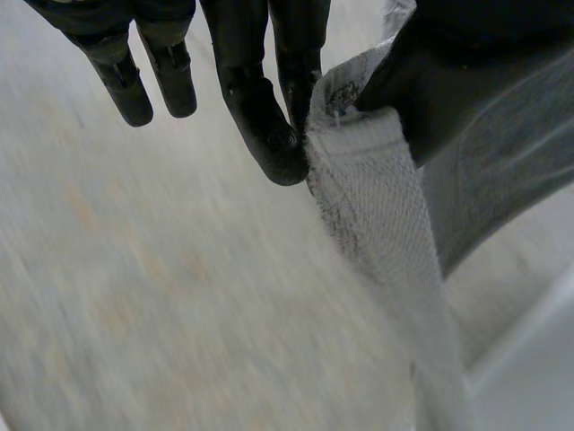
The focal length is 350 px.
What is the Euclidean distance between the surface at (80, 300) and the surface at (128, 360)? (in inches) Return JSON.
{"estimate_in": 4.7}
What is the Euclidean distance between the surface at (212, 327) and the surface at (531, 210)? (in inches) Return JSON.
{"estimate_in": 24.4}
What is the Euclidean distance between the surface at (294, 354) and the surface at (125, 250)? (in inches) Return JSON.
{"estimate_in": 12.4}
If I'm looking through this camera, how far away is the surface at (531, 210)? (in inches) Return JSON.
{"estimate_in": 26.1}
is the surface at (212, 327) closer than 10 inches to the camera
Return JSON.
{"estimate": false}
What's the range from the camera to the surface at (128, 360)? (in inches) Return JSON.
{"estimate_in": 20.4}
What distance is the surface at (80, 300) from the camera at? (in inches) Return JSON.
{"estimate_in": 21.0}
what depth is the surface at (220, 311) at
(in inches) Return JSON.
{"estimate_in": 21.7}
